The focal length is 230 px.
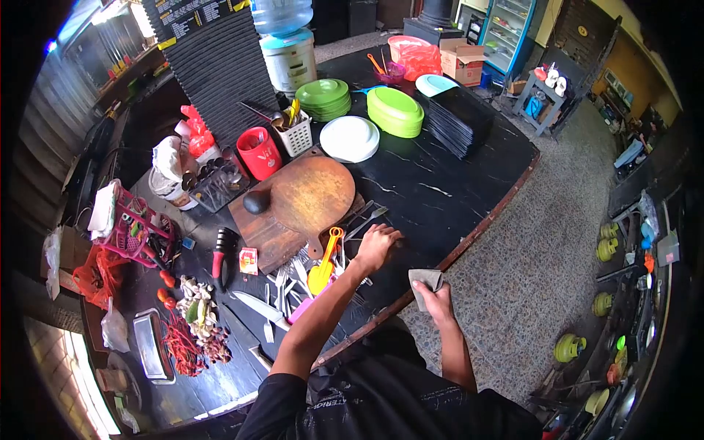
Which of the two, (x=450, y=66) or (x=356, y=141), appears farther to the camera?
(x=450, y=66)

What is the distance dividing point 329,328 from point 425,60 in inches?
46.46

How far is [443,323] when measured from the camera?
424mm

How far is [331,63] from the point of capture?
1.094m

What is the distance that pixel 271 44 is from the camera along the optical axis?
2.297ft

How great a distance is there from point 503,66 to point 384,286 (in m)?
3.300

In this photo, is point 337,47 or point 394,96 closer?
point 394,96

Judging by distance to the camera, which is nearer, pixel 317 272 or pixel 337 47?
pixel 317 272

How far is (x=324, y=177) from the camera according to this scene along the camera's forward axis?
690 millimetres

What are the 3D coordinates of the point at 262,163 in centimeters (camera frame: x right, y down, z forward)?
(-29.6, -17.7, 67.1)

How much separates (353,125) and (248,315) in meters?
0.703

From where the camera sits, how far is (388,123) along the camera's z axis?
0.791 m

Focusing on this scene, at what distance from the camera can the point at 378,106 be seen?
77.9cm

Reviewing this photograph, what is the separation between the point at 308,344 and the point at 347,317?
0.231 metres

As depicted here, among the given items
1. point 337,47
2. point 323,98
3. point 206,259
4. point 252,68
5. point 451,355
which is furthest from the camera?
point 337,47

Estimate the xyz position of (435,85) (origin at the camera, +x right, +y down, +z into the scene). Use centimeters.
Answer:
(37.6, -61.4, 85.3)

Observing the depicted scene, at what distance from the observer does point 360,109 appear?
0.888 m

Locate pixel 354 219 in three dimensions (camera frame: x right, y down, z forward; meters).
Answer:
(0.002, 0.004, 0.693)

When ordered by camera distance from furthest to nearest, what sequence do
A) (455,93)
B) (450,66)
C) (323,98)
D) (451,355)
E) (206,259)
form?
(450,66), (323,98), (455,93), (206,259), (451,355)

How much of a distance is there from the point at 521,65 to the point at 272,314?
3.651 m

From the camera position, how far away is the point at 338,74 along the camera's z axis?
104.1 cm

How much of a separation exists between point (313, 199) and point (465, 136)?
55.2cm

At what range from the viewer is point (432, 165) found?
757 mm
